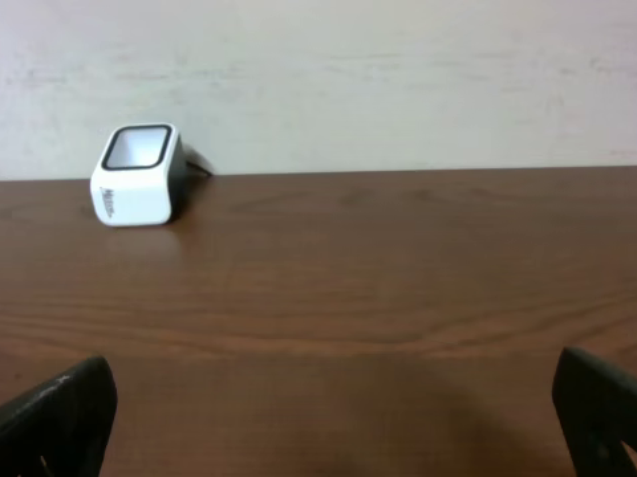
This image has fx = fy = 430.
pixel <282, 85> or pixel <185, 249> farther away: Pixel <282, 85>
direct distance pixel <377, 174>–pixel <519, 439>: 16 inches
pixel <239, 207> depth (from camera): 21 inches
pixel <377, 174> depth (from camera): 23 inches
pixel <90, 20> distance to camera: 20 inches
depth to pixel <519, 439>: 10 inches
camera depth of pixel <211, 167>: 24 inches
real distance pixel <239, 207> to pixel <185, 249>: 4 inches
